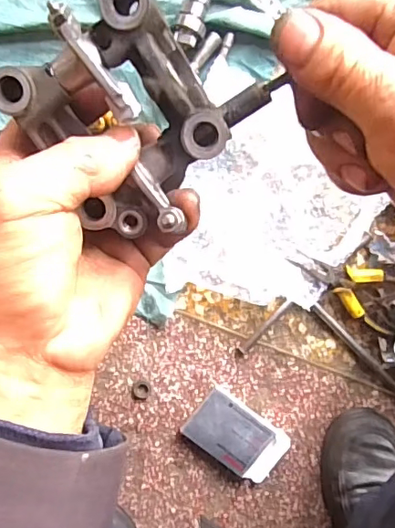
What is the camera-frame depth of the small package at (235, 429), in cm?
59.2
